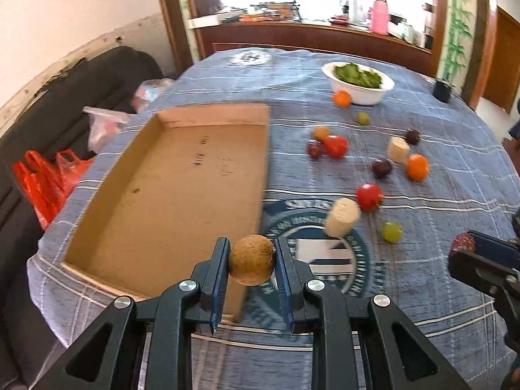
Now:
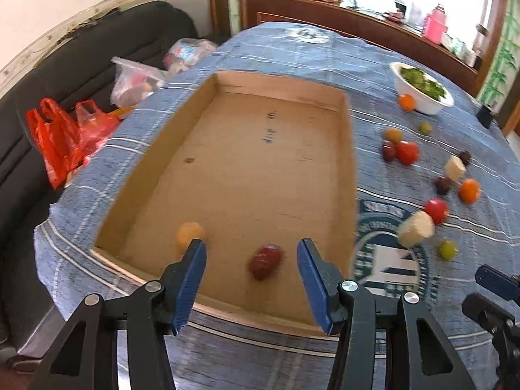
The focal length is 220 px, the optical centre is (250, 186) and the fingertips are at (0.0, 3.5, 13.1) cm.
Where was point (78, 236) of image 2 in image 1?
[57, 259]
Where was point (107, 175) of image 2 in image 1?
[77, 210]
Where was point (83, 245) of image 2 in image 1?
[61, 265]
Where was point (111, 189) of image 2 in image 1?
[79, 220]
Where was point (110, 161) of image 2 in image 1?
[79, 200]
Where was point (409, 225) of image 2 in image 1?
[330, 215]
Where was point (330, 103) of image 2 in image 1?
[256, 118]
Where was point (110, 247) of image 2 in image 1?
[79, 263]
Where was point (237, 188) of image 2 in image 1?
[170, 207]
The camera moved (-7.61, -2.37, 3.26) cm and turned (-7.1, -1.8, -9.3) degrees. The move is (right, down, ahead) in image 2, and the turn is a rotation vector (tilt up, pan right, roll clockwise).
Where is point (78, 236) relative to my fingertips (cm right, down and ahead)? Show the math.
Match in image 1: (57, 259)
Lens distortion: too large to triangulate
Depth by eye ≈ 17.4 cm
Right of the camera ≈ -18.1 cm
Down from the camera ≈ 5.2 cm
Offset = (right, down, depth) − fingertips = (-18.1, 5.2, 17.4) − (0.0, 3.5, 13.1) = (-18.1, 1.7, 4.3) cm
Would closing now pinch that exact spot? no
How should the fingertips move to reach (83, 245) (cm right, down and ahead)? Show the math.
Match in image 1: (61, 265)
Lens distortion: too large to triangulate
Depth by eye ≈ 17.1 cm
Right of the camera ≈ -17.1 cm
Down from the camera ≈ 6.1 cm
Offset = (right, down, depth) − fingertips = (-17.1, 6.1, 17.1) − (0.0, 3.5, 13.1) = (-17.1, 2.6, 4.0) cm
Would closing now pinch that exact spot? no
